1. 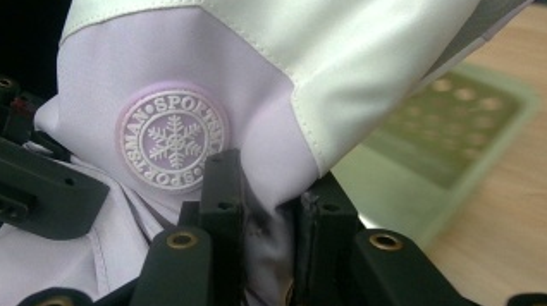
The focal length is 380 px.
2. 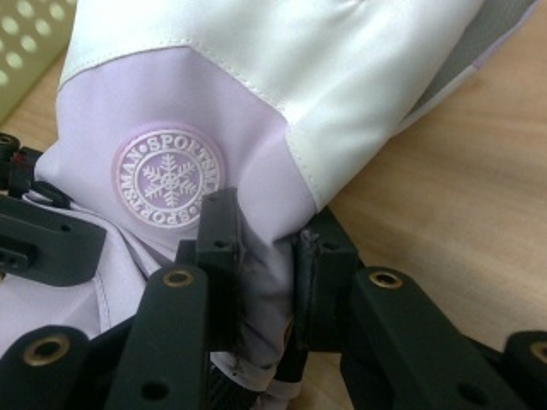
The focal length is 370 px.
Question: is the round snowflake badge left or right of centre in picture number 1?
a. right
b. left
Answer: b

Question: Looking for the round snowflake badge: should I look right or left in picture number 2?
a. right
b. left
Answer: b

